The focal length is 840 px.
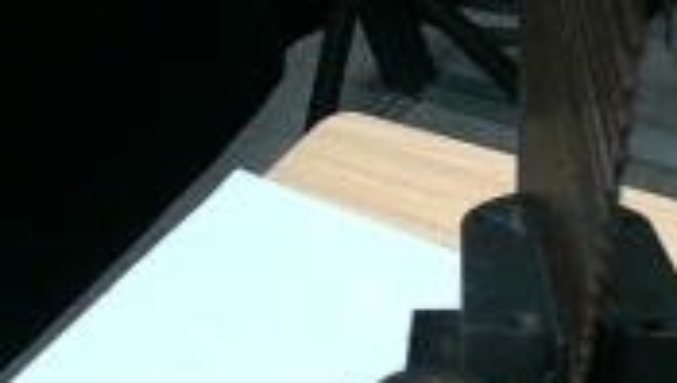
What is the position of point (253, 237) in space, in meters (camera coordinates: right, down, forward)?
(-0.051, 0.030, 0.547)

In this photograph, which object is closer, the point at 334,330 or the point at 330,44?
the point at 334,330

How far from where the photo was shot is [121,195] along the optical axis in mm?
1283

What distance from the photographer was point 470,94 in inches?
67.04

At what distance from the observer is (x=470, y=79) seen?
1.738 metres

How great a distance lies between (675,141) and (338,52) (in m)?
0.608

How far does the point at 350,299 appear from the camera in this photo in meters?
0.479

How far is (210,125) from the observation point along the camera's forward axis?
1404 millimetres

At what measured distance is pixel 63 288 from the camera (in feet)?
4.024

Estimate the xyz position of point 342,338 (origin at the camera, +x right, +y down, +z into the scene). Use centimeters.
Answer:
(0.4, 8.0, 46.1)

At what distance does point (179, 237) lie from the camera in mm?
571

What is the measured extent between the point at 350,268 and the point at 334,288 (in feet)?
0.050

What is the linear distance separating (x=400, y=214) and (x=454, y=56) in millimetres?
1323

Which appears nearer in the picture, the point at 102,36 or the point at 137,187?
the point at 102,36

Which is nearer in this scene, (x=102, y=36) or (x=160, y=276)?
(x=160, y=276)

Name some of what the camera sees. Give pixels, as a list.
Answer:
- comb (589,44)

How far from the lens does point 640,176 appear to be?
134.8 centimetres
